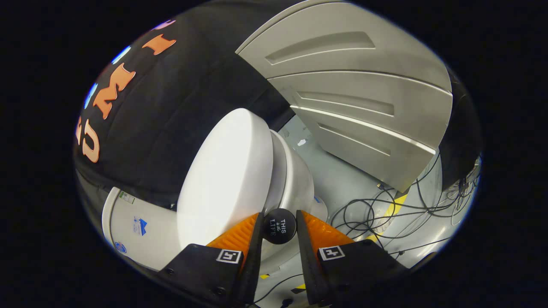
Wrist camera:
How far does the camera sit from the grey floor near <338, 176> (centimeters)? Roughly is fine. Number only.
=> 49
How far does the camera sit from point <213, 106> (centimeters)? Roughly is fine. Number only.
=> 68
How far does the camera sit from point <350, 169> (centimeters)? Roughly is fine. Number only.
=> 48
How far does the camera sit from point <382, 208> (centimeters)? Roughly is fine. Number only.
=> 32
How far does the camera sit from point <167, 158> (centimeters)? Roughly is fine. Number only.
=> 69
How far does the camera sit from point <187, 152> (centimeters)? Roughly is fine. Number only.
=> 76
